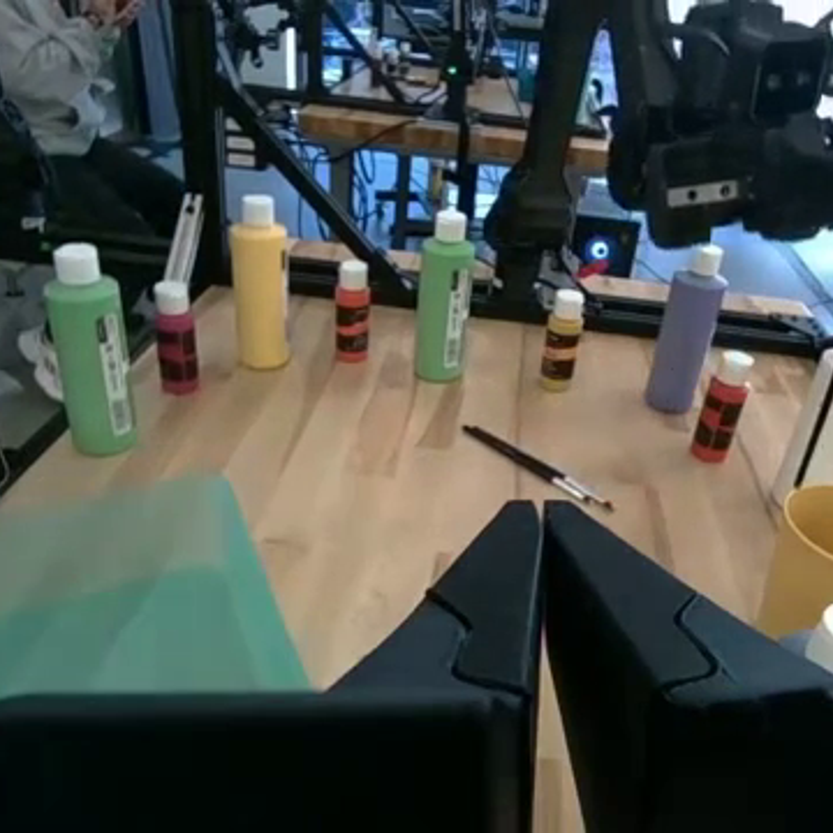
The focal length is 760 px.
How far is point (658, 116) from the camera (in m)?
0.518
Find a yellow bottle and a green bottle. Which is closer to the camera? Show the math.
Yellow bottle: at (260, 239), depth ≈ 66.5 cm
Green bottle: at (84, 308), depth ≈ 53.5 cm
Comparison: 53.5 < 66.5
Closer to the camera: green bottle
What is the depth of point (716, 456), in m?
0.678
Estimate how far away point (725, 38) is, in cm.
45.4
